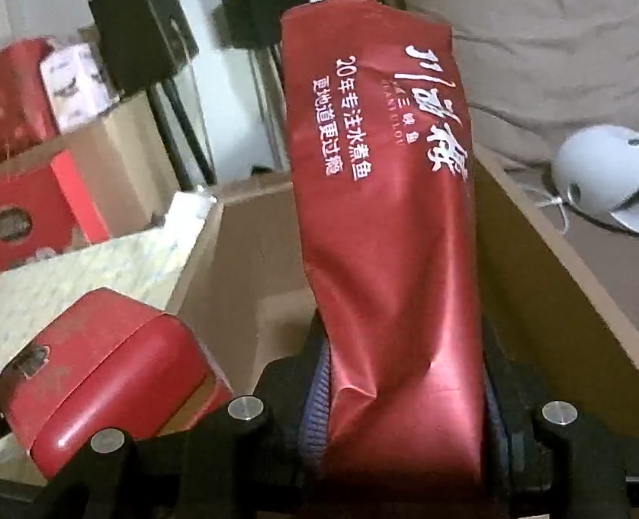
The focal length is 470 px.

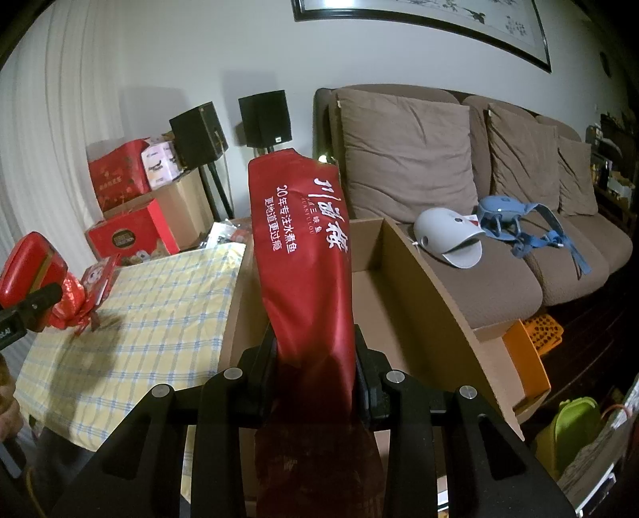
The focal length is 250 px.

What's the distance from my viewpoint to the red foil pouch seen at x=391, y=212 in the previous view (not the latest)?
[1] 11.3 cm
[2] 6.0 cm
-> 1
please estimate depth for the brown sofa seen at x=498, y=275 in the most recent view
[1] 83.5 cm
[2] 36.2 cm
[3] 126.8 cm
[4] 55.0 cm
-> 4
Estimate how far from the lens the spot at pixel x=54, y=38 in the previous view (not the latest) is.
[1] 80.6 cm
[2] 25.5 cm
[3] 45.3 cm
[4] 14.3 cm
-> 1
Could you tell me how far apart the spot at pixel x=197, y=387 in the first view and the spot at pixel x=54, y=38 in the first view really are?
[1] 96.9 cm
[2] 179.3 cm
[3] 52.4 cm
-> 1
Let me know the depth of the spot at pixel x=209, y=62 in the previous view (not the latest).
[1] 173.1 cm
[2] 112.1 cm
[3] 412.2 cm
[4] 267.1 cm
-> 2
